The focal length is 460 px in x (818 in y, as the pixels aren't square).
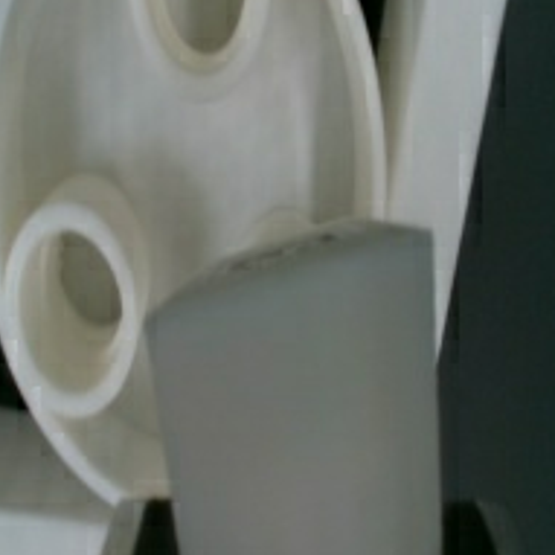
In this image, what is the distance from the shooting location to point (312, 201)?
139 millimetres

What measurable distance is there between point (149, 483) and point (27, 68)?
0.238 feet

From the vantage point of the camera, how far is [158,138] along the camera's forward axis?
132 millimetres

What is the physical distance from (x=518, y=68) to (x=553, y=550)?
11.5 centimetres

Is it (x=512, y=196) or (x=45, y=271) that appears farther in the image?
(x=512, y=196)

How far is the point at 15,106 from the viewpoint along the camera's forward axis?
0.402ft

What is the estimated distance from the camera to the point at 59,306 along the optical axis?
13.7cm

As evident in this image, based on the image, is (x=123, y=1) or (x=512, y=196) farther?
(x=512, y=196)

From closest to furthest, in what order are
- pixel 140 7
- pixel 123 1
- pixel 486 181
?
pixel 140 7
pixel 123 1
pixel 486 181

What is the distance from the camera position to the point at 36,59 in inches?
4.88

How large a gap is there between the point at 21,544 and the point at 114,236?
5.7cm

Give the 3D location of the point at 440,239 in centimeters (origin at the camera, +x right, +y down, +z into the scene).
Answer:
(4.3, -0.6, 12.2)

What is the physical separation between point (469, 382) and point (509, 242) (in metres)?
0.03

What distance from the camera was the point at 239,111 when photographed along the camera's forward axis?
0.13 metres

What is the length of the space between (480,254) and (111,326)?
12.3 cm

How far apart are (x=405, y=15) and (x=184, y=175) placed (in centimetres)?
6.6

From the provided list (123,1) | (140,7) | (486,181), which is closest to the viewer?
(140,7)

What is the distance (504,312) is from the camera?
0.16 m

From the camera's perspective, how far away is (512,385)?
0.558ft

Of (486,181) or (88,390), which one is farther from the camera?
(486,181)

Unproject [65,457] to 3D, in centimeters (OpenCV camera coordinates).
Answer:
(-5.7, 2.7, 12.4)

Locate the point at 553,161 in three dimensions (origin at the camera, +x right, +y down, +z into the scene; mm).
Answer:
(92, -22, 155)

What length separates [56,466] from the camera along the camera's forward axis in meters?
0.14
